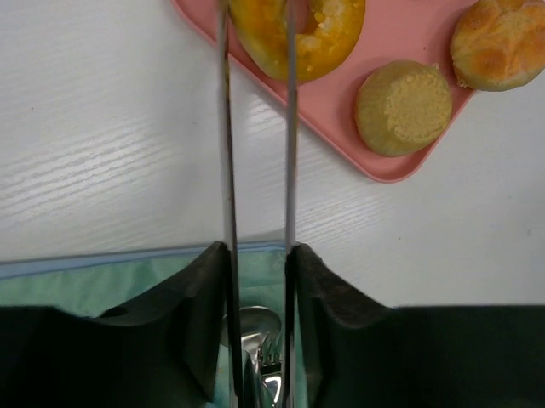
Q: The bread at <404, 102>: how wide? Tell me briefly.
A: About 2.5 inches.
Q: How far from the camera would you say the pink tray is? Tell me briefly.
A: 9.5 inches, roughly.
